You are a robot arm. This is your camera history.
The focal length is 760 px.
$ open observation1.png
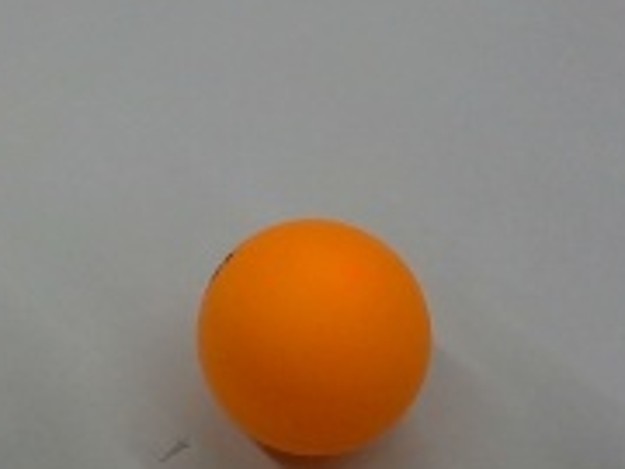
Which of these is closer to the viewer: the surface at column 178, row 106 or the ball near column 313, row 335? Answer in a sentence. When the surface at column 178, row 106 and the ball near column 313, row 335 are compared by distance to the camera, the closer is the ball near column 313, row 335.
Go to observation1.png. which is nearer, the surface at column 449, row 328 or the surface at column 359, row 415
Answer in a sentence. The nearer to the camera, of the surface at column 449, row 328 and the surface at column 359, row 415, is the surface at column 359, row 415.
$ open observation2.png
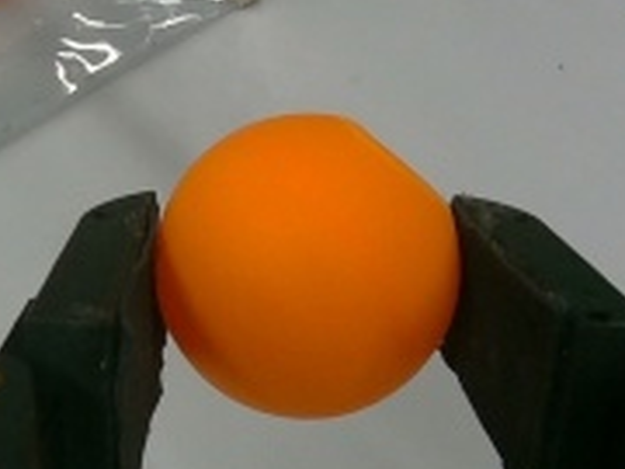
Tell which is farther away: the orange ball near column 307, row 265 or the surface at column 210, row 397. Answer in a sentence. From the camera's viewpoint, the farther of the orange ball near column 307, row 265 and the surface at column 210, row 397 is the surface at column 210, row 397.
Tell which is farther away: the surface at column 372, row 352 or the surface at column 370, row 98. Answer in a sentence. Of the pair the surface at column 372, row 352 and the surface at column 370, row 98, the one farther out is the surface at column 370, row 98.
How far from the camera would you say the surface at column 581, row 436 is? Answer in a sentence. The camera sees the surface at column 581, row 436 at a depth of 0.074 m.
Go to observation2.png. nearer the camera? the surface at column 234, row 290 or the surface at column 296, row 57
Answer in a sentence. Looking at the surface at column 234, row 290 and the surface at column 296, row 57, what sits nearer the lens is the surface at column 234, row 290.
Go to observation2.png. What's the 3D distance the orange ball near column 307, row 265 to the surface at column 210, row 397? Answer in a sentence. The Euclidean distance from the orange ball near column 307, row 265 to the surface at column 210, row 397 measures 0.140 m.
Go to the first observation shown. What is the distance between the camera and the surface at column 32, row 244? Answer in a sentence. From where the picture was taken, the surface at column 32, row 244 is about 0.163 m away.
